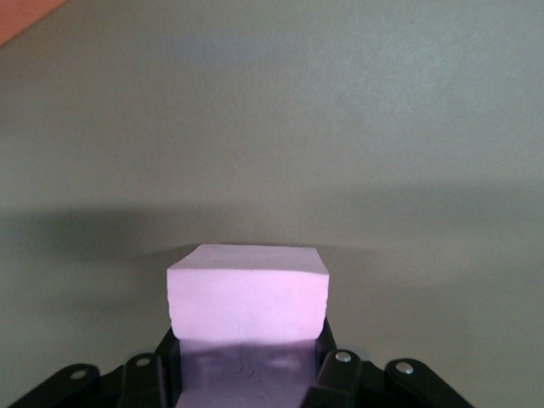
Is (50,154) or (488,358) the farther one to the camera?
(488,358)

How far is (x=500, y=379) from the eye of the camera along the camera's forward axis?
213 mm

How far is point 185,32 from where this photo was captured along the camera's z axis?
0.581ft

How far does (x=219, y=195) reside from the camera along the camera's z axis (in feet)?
0.630

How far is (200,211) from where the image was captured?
0.635 ft

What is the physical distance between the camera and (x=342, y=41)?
0.589 feet

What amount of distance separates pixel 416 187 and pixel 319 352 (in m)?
0.118

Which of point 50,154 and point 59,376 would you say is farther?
point 50,154

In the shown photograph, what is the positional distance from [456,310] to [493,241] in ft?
0.160

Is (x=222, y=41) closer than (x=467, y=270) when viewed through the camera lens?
Yes

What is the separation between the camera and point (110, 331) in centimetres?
20.4

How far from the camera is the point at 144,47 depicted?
7.00 inches

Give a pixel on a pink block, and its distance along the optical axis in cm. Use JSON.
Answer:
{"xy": [246, 293], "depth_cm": 12.4}

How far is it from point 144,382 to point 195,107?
13.8cm

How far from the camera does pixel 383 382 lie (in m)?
0.107

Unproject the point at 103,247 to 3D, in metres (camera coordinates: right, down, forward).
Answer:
(-0.102, 0.025, 0.195)

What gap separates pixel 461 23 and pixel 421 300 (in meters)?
0.163

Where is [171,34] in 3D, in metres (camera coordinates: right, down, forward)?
(-0.056, -0.093, 0.177)
